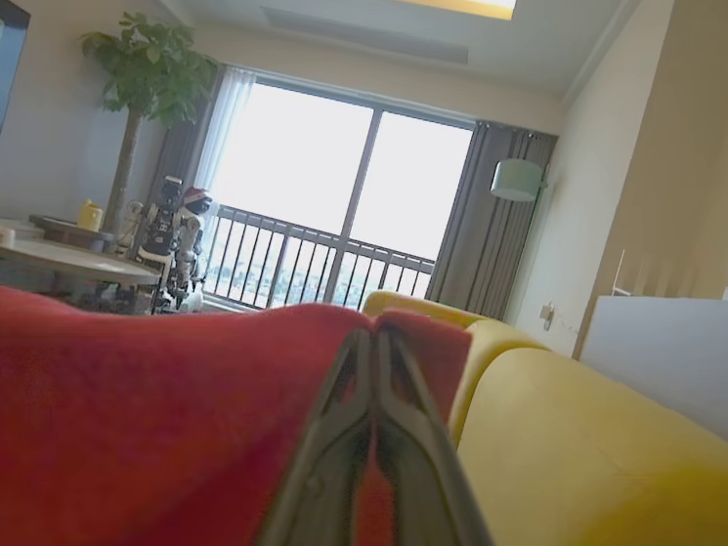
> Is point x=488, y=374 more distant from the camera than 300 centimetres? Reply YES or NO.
NO
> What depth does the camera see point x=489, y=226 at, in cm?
375.7 centimetres
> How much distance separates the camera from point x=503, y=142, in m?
3.851 metres
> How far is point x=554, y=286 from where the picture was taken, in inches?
90.6 inches
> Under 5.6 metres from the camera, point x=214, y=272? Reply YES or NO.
YES
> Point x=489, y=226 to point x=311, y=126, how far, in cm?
174.3 centimetres
